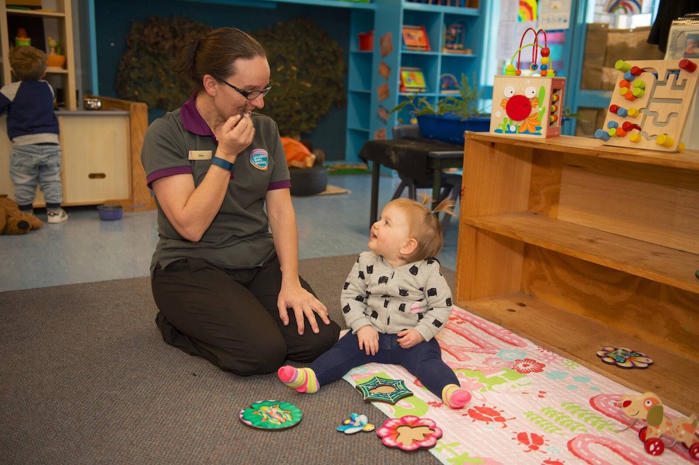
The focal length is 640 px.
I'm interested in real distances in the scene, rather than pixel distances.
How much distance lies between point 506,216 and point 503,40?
4147 millimetres

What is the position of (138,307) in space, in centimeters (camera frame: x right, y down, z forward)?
(-85, 30, 255)

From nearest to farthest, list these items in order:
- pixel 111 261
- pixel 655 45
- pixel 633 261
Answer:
pixel 633 261
pixel 111 261
pixel 655 45

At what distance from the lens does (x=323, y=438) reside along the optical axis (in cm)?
163

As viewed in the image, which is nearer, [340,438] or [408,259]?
[340,438]

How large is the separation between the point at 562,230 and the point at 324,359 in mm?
1050

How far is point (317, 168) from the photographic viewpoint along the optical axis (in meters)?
5.16

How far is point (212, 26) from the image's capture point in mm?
5828

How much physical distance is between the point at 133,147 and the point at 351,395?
3.08 m

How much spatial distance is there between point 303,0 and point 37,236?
3215 mm

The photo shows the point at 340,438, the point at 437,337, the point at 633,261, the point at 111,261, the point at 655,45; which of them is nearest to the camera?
the point at 340,438

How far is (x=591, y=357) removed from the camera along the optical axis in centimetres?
213

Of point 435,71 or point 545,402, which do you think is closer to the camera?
point 545,402

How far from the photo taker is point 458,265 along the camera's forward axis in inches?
102

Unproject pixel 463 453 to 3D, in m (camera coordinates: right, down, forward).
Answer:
(0.28, 0.54, 1.57)

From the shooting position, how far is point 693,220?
6.88 ft

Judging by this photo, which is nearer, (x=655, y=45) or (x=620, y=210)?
(x=620, y=210)

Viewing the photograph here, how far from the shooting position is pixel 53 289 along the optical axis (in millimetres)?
2725

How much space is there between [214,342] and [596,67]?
401cm

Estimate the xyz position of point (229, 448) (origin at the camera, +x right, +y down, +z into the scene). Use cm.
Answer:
(-30, 53, 157)

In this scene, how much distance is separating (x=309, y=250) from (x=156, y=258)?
1.47 meters

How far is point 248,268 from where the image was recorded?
84.9 inches

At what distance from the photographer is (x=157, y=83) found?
221 inches
